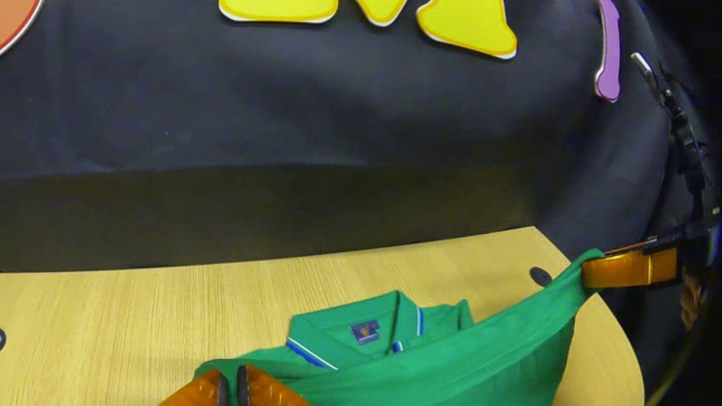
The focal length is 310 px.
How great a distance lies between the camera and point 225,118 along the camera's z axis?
23.0 cm

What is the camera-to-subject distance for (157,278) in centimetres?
30.6

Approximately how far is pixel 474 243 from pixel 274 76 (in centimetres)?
46.2

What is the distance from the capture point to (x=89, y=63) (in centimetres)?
15.4

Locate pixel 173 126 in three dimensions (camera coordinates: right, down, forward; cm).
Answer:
(-14.8, -7.9, 21.3)

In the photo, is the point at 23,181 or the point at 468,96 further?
the point at 468,96

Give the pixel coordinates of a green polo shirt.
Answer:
(443,385)

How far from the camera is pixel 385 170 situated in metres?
0.31

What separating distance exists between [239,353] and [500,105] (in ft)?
1.41

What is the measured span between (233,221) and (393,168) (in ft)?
0.57

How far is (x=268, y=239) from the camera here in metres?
0.31

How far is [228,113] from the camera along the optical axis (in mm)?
229

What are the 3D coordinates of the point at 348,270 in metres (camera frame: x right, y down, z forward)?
(-0.014, 0.103, 0.403)

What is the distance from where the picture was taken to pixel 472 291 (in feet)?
1.42

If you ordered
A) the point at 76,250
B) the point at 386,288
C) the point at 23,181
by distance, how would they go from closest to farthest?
the point at 23,181, the point at 76,250, the point at 386,288

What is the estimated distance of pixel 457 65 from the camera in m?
0.28

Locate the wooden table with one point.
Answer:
[87, 346]

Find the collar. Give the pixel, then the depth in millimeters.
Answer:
[361, 332], 316 millimeters

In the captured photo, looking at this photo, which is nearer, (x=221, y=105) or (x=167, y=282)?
(x=221, y=105)
